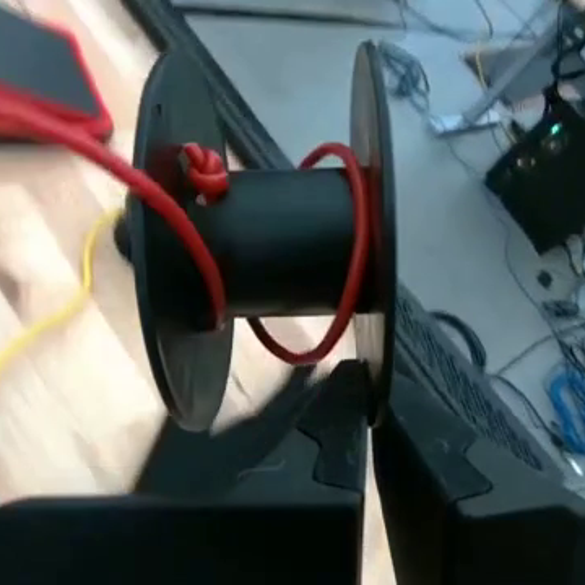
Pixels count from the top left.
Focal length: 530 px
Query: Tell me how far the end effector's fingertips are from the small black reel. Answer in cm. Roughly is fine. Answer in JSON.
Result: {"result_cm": 4}
